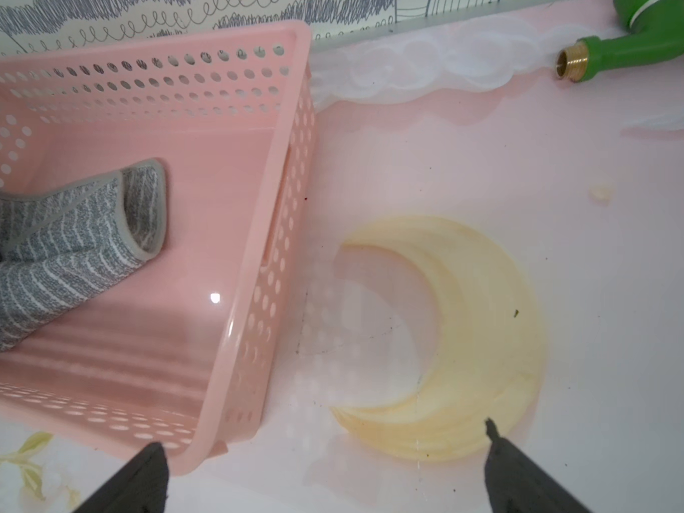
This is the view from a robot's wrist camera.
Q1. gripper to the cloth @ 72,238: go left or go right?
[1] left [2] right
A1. [1] left

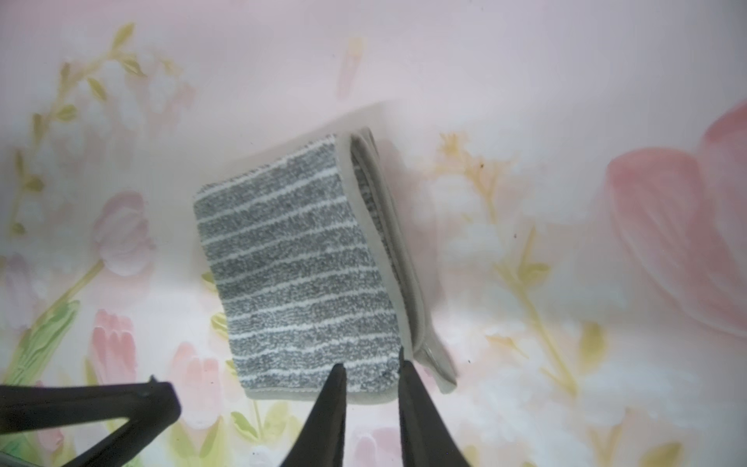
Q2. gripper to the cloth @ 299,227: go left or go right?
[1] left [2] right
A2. [1] left

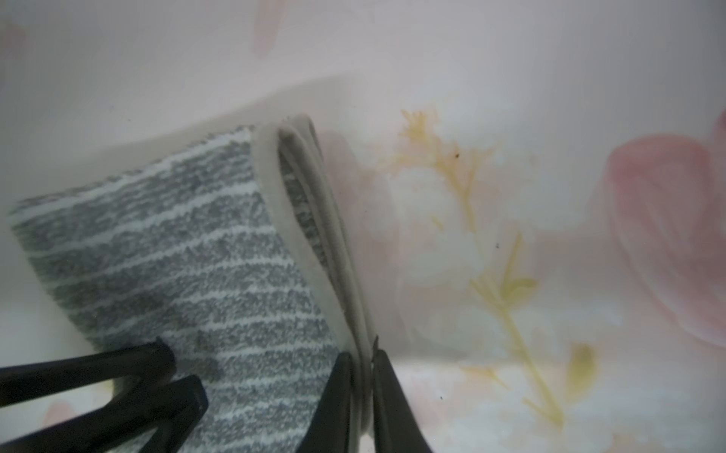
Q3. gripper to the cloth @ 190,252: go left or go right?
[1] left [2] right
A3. [1] left

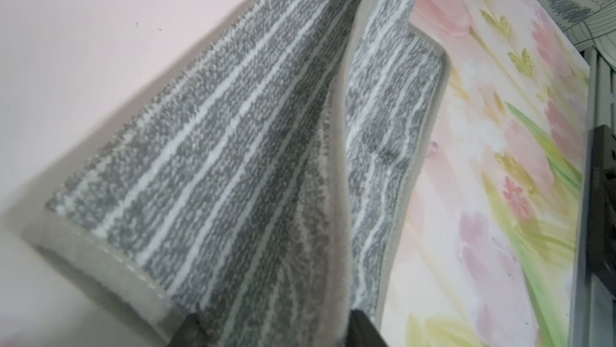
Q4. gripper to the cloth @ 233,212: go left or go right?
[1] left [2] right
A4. [1] left

